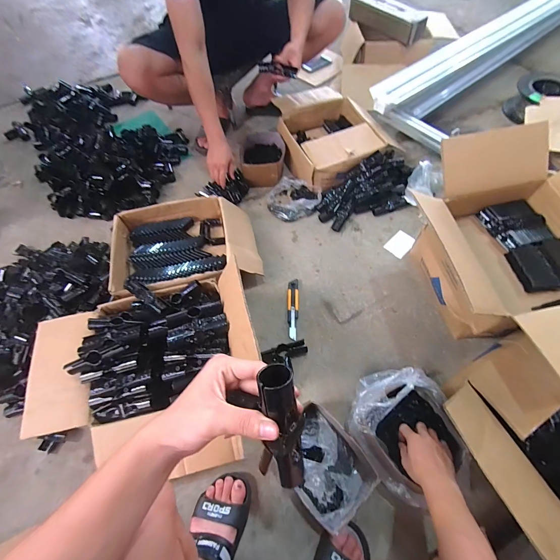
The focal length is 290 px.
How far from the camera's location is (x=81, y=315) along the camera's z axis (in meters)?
0.727

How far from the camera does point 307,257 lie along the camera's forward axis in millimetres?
957

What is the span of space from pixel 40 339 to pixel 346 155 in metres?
1.018

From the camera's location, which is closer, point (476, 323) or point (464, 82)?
point (476, 323)

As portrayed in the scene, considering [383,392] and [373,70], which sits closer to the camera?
[383,392]

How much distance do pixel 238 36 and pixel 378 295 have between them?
1.059 meters

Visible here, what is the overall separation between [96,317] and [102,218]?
0.490 m

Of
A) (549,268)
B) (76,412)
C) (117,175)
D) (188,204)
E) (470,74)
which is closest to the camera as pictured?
(76,412)

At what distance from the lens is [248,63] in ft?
3.928

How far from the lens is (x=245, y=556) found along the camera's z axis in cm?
61.7

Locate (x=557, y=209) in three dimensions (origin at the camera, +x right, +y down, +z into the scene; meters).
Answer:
(0.676, -0.172, 0.717)

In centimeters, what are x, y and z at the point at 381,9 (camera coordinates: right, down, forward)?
(46.7, -124.2, 135.3)

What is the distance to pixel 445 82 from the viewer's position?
1.145m

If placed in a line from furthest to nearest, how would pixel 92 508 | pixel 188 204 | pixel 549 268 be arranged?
pixel 188 204 → pixel 549 268 → pixel 92 508

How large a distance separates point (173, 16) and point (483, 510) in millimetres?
1453

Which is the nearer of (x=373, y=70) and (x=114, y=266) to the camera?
(x=114, y=266)

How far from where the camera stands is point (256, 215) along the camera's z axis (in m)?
1.053

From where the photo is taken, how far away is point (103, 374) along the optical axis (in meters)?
0.634

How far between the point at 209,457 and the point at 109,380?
266 mm

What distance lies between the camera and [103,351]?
626 mm

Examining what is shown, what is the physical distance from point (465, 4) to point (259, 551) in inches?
109.76

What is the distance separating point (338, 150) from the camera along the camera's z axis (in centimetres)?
101.1

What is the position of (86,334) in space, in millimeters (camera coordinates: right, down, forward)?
(-453, 127, 689)
